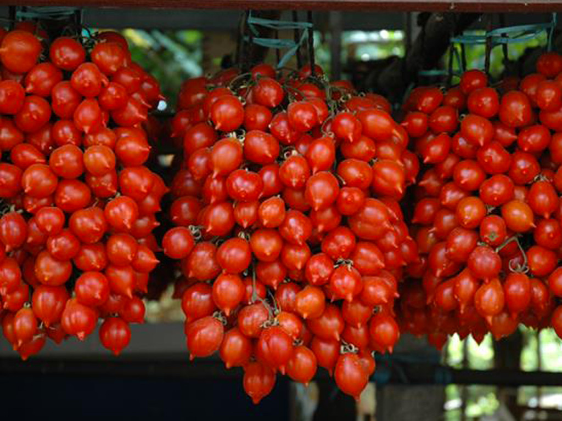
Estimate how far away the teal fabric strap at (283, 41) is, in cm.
177.9
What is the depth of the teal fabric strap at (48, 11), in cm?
172.7
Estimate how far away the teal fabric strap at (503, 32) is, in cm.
179.0
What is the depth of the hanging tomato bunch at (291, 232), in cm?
167.6
